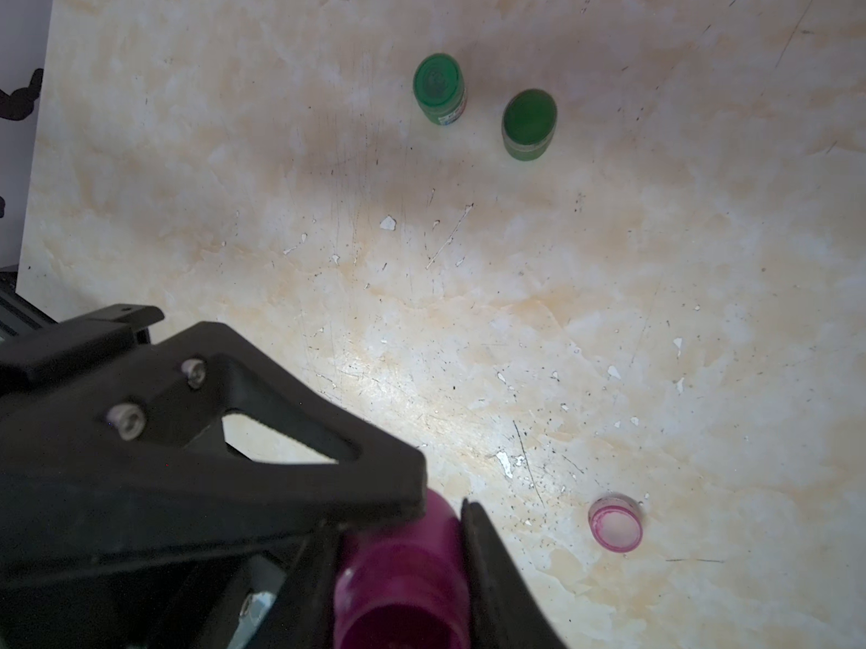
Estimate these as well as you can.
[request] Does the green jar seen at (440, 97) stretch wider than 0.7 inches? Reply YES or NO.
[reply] YES
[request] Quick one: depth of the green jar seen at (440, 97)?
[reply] around 9.8 inches
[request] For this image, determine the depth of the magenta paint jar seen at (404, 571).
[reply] around 2.9 inches
